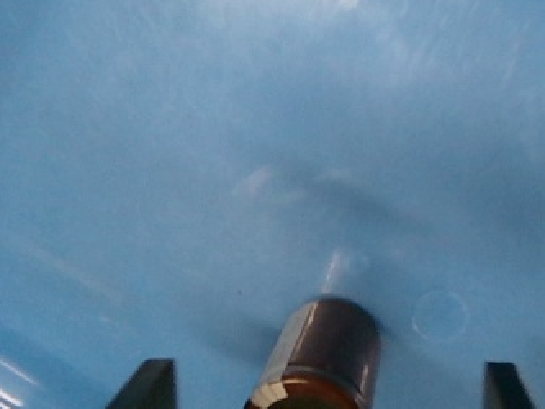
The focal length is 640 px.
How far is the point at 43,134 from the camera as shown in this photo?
0.198 m

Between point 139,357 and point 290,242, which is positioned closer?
point 290,242

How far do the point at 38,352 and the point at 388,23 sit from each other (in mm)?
152

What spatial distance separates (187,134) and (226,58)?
25mm

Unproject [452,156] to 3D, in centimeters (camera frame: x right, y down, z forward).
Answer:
(5.0, -1.3, 17.2)

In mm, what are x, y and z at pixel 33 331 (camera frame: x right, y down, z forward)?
(-75, 40, 217)

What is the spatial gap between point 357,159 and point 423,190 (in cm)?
2.1

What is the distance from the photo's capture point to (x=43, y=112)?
0.196 meters

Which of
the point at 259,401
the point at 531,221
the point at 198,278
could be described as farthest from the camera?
the point at 198,278

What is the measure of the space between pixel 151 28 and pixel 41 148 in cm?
5.0

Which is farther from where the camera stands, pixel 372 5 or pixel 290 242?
pixel 290 242

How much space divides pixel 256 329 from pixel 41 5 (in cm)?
11.3

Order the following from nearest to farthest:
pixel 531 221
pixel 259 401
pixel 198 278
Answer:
pixel 259 401, pixel 531 221, pixel 198 278

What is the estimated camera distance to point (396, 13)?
16.6cm

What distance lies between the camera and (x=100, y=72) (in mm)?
189

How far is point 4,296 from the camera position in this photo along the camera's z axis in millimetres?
216

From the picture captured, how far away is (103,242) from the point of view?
8.00 inches

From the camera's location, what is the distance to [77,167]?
0.652 ft

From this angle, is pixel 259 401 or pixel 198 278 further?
pixel 198 278

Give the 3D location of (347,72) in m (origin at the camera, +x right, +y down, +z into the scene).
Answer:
(0.021, -0.036, 0.173)

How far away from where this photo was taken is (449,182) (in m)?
0.174

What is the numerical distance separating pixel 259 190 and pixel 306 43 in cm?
4.5

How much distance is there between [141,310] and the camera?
0.677ft
